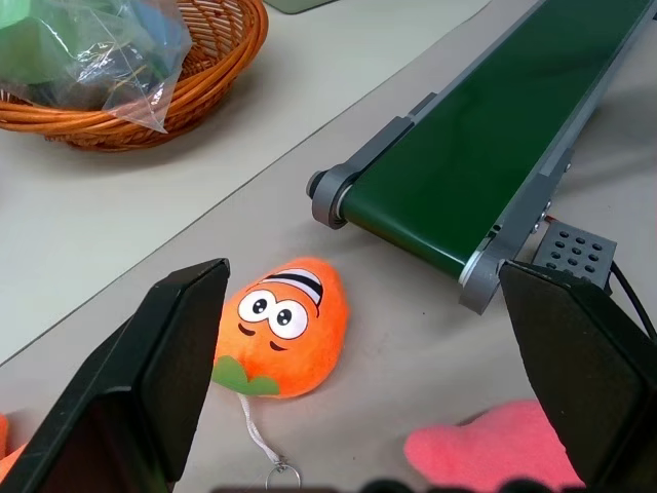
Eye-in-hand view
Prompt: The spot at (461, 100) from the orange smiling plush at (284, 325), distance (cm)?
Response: 19.4

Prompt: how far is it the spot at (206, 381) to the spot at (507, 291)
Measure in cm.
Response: 7.3

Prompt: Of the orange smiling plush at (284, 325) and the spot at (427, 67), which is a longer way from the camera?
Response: spot at (427, 67)

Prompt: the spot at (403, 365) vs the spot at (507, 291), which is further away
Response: spot at (403, 365)

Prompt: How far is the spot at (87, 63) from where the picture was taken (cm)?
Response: 29.9

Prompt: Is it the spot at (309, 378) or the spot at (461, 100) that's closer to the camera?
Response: spot at (309, 378)

